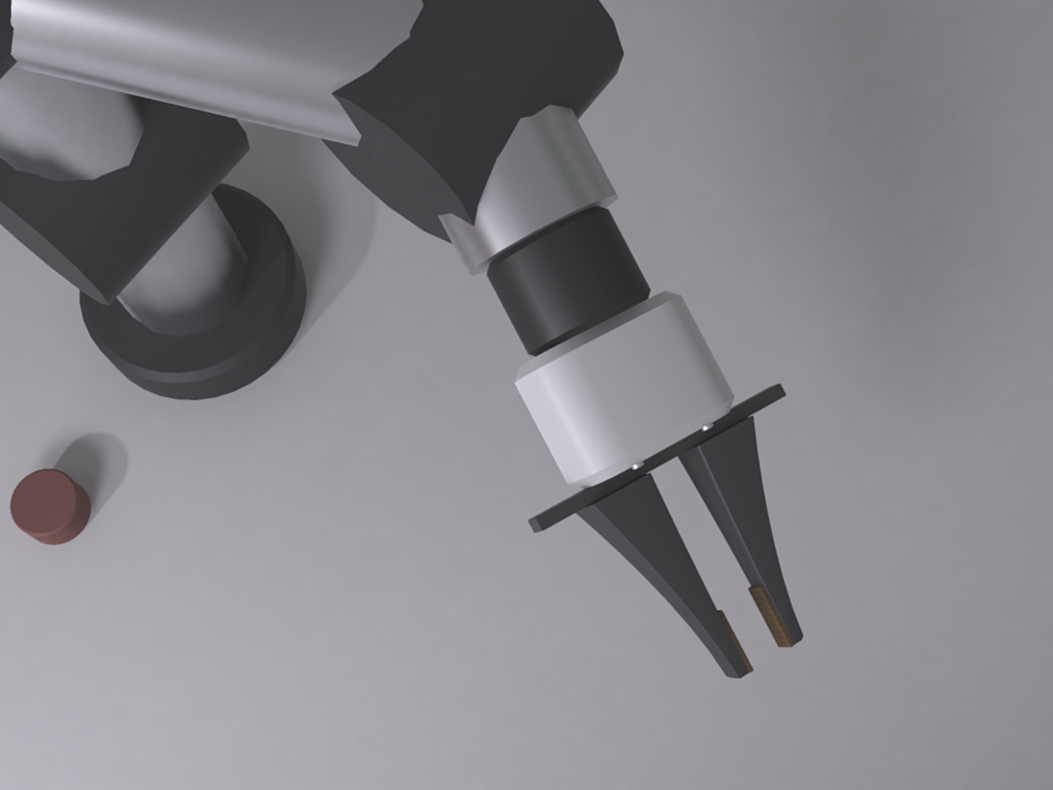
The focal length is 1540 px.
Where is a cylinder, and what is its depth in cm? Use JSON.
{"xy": [50, 506], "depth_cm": 79.5}
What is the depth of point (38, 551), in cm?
80.9
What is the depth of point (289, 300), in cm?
81.2
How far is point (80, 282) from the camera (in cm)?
69.5
